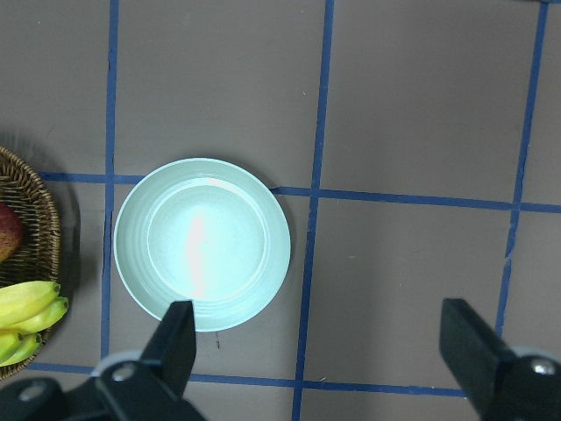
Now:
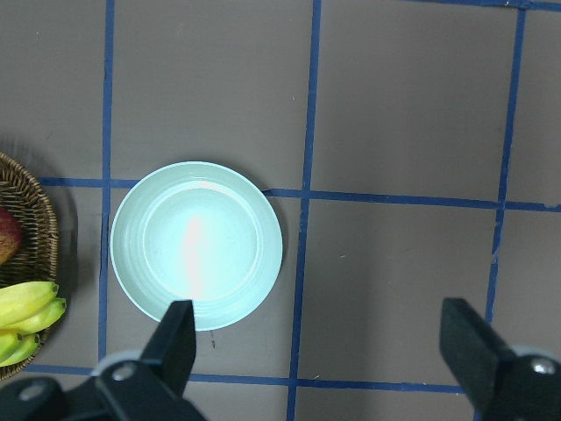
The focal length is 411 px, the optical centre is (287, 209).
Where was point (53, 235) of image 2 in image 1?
[55, 232]
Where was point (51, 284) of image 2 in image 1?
[52, 284]
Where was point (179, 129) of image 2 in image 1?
[185, 124]
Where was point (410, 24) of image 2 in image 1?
[427, 17]
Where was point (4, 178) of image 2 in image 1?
[5, 173]
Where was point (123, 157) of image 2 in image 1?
[127, 152]
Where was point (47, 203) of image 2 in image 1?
[49, 200]
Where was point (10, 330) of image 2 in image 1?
[11, 330]
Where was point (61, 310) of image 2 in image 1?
[63, 310]
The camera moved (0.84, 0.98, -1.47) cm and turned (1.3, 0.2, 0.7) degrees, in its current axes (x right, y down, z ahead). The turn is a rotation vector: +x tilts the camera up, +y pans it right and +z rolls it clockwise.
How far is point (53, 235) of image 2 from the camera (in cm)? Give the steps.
Same point in image 1: (55, 232)
Lens distortion: small
With the camera's turn undone = (55, 232) rotated by (-1.3, -0.2, -0.7) degrees = (53, 244)
Disparity in y = 244 − 235 = 9 px, too small to triangulate
Depth ≈ 45.9 cm
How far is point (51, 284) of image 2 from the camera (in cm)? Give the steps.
Same point in image 1: (52, 284)
Lens distortion: small
With the camera's turn undone = (52, 284) rotated by (-1.3, -0.2, -0.7) degrees = (50, 297)
Disparity in y = 297 − 284 = 13 px
Pixels from centre = 297 − 209 = 88 px
Depth = (focal length × move down − pixels from centre × move ahead) ÷ disparity = (411 × 0.98 − 88 × (-1.47)) ÷ 13 = (402.78 − (-129.36)) ÷ 13 = 532.14 ÷ 13 = 40.9 cm
